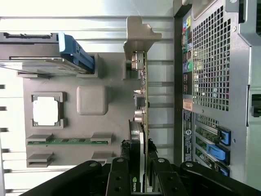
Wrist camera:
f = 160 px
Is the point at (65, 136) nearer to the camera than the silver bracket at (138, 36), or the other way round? silver bracket at (138, 36)
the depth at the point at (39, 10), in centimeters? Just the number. 28.6
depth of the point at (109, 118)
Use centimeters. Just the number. 29.6
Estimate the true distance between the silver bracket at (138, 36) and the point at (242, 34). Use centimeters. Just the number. 10.1
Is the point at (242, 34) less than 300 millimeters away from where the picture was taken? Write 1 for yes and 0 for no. 1
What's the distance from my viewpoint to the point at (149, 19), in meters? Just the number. 0.290
